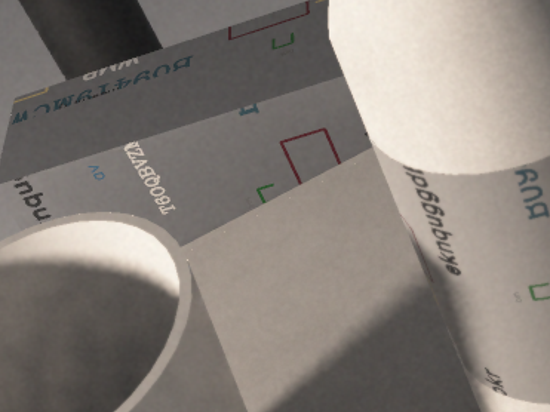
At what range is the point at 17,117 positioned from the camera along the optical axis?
501mm

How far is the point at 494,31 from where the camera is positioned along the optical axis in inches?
8.45

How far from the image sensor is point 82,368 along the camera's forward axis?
0.323m

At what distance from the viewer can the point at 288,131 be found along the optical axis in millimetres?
454

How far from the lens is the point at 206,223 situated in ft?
1.587

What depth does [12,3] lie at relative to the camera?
4.117ft

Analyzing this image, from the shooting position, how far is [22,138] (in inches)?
19.21

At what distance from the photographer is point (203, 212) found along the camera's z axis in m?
0.480
